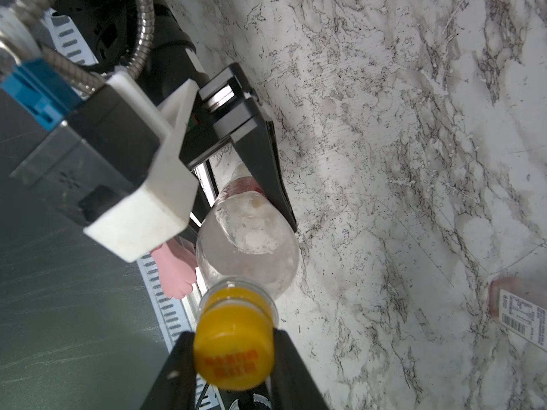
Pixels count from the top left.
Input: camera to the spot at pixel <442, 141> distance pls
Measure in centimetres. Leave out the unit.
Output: 36.7
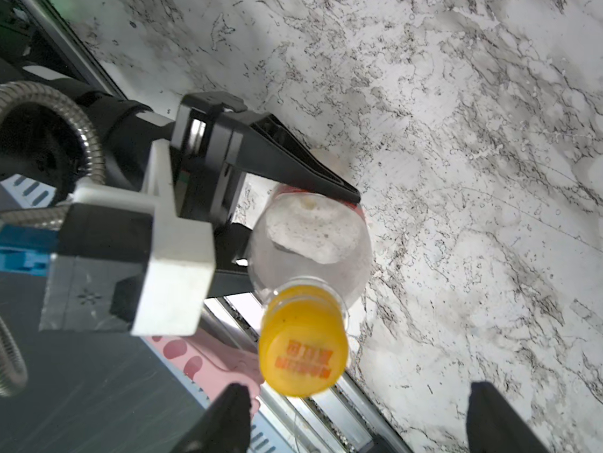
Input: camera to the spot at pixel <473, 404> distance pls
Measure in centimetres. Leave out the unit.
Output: 8.9
